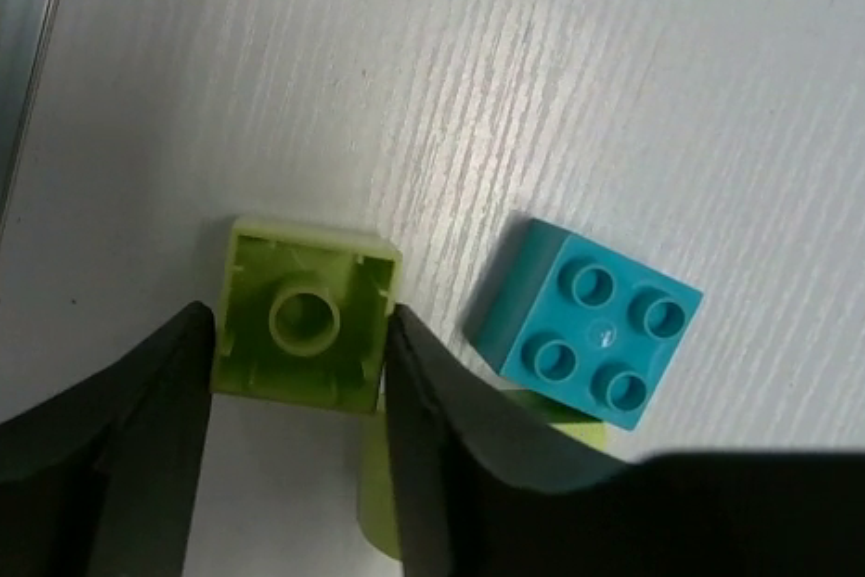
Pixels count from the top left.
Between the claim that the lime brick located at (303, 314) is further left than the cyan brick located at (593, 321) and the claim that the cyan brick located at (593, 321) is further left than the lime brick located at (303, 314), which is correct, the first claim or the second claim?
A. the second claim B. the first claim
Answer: B. the first claim
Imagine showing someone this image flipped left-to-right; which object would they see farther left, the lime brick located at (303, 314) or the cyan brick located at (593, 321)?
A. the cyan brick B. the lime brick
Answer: A. the cyan brick
